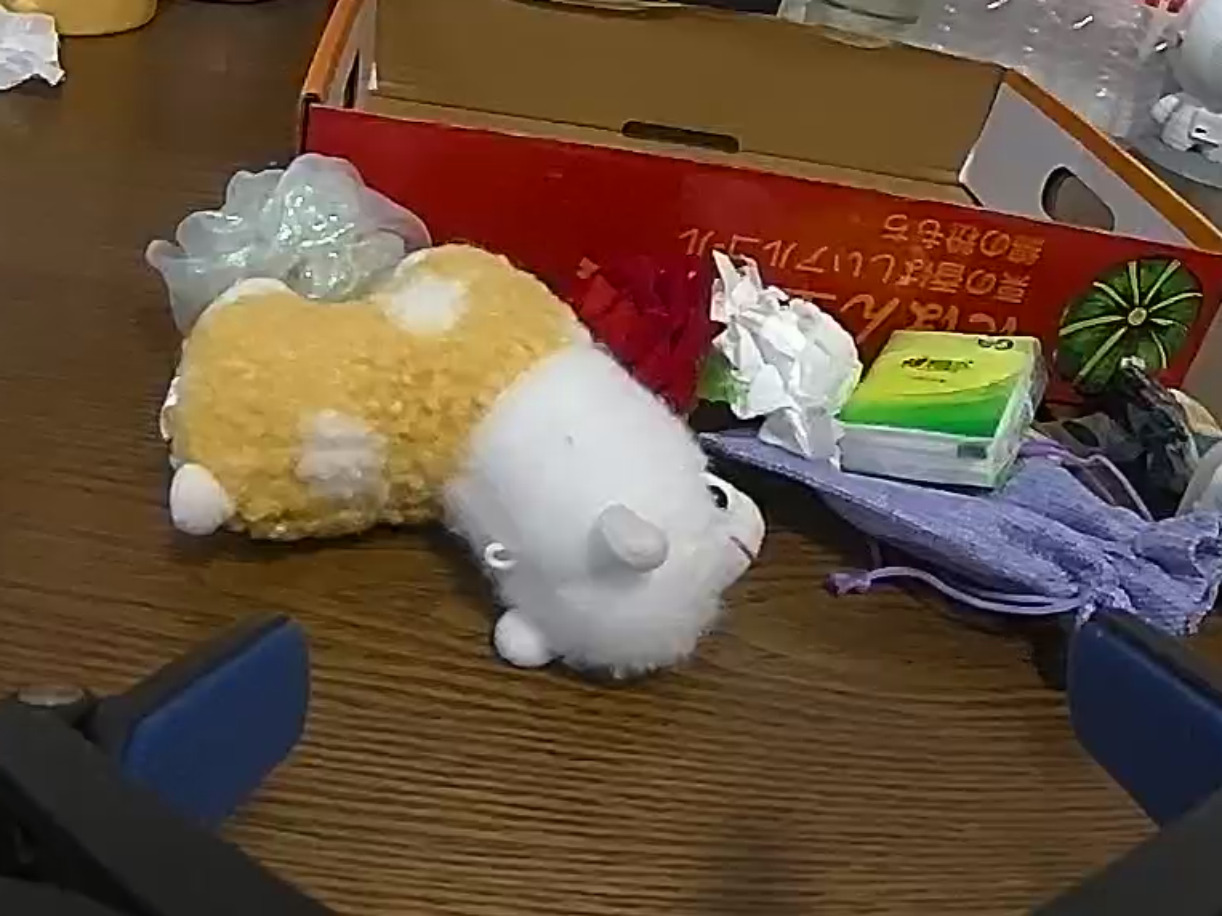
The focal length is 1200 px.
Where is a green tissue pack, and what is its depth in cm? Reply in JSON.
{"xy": [944, 401], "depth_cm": 33.8}
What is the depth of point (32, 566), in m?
0.241
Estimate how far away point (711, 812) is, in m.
0.231
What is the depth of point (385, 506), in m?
0.264
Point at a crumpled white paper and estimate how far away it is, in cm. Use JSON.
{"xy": [787, 357], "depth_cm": 32.4}
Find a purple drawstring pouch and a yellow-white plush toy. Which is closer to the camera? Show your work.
Purple drawstring pouch: at (1035, 535), depth ≈ 29.2 cm
Yellow-white plush toy: at (458, 457), depth ≈ 26.0 cm
Compare the depths: 26.0 < 29.2
Answer: yellow-white plush toy
